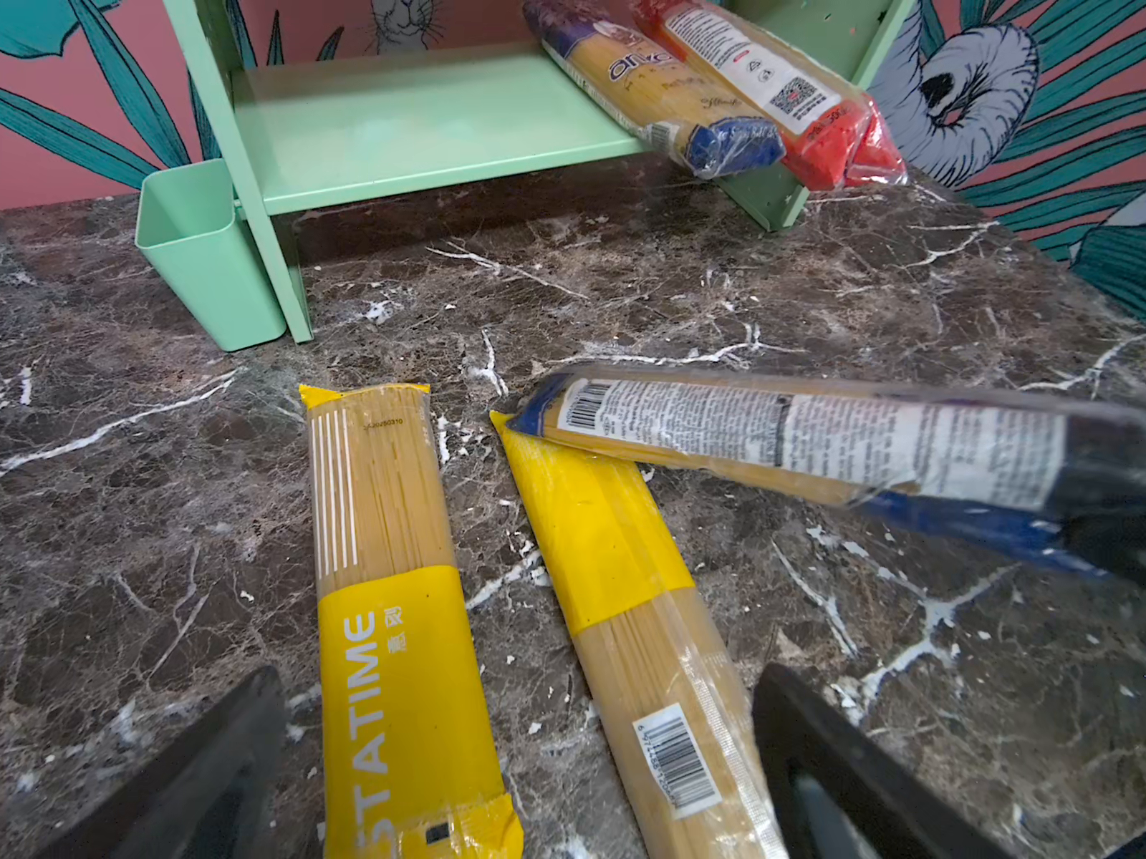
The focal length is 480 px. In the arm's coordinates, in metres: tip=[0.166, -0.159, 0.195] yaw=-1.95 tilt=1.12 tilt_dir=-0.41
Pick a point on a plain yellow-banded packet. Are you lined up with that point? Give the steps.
Plain yellow-banded packet: pixel (669, 696)
Going straight down, the gripper lands at: (486, 764)
Gap right in the picture ~ 0.088 m
Gap up in the picture ~ 0.024 m
Picture right, in the arm's axes = (cos(yaw), sin(yaw)) = (cos(-1.95), sin(-1.95)) = (-0.370, -0.929)
Picture up, in the arm's axes = (-sin(yaw), cos(yaw)) = (0.929, -0.370)
Move = gap right * picture right + gap up * picture up = 0.088 * (-0.370, -0.929) + 0.024 * (0.929, -0.370) = (-0.010, -0.091) m
New position = tip + move = (0.166, -0.159) + (-0.010, -0.091) = (0.156, -0.250) m
Distance to move = sqrt((-0.010)**2 + (-0.091)**2) = 0.092 m
Lined up (within 0.02 m)? 0.092 >= 0.02, so no
